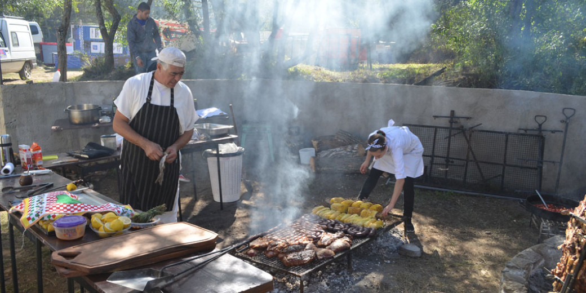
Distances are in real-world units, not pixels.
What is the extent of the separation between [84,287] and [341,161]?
6896 mm

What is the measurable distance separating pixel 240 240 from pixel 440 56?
14.0 metres

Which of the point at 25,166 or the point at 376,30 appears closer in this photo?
the point at 25,166

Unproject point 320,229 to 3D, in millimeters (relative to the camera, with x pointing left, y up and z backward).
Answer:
(-332, -1010, -4871)

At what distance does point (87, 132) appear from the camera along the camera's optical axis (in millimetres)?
8742

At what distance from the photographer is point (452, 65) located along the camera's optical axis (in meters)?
11.0

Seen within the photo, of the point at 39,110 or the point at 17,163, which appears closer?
the point at 17,163

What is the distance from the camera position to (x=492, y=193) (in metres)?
7.41

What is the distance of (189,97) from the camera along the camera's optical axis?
3.90m

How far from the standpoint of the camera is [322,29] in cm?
1337

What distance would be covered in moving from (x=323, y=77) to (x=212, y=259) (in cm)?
1007

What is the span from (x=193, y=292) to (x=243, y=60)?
412 inches

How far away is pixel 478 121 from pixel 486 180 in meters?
1.18

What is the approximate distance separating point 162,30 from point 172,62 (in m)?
12.3

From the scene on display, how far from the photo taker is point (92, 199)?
3.33 metres

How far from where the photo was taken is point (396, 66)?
15336 millimetres

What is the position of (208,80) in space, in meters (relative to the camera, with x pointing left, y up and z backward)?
(2.18, 1.69, -10.30)

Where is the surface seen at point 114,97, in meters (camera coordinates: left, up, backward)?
(4.04, 1.10, -9.09)

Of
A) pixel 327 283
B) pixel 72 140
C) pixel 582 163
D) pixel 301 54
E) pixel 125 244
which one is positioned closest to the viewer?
pixel 125 244

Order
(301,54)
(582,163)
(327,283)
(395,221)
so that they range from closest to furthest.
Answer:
1. (327,283)
2. (395,221)
3. (582,163)
4. (301,54)

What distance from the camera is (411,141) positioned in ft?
18.3

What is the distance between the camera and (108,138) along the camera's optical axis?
584 centimetres

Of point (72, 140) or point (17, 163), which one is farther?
point (72, 140)
